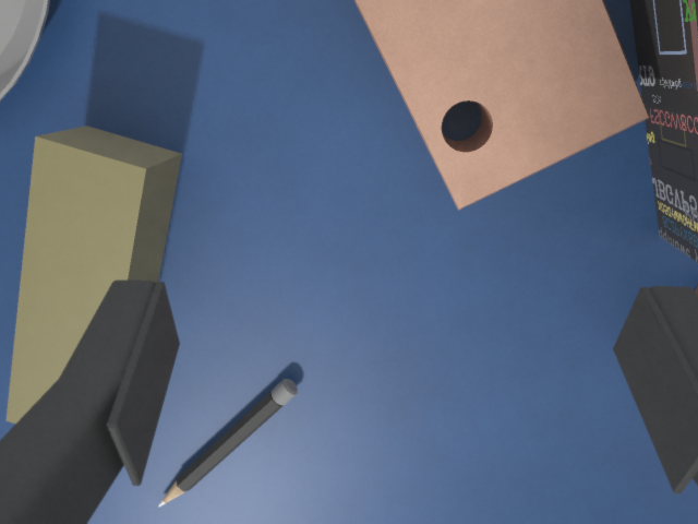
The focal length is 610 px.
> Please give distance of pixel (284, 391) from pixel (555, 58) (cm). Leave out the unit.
16.3
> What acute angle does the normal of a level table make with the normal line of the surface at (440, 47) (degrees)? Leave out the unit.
0
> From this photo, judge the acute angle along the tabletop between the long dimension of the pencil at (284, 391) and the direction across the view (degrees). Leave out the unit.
46
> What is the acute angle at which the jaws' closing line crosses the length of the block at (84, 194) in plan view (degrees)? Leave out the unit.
75
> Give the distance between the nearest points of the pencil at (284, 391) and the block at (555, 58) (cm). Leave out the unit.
10.5
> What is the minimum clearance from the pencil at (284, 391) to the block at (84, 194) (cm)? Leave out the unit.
3.8
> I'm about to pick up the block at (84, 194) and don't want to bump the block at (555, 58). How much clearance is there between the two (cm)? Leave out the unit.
8.6
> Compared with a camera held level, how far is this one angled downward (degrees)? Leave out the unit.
71
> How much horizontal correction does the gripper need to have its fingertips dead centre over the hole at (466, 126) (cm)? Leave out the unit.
3.2
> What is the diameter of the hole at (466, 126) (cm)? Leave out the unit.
1.6
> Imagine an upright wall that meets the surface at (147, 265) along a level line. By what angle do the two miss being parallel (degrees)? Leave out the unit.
0
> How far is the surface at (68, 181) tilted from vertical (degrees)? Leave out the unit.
90
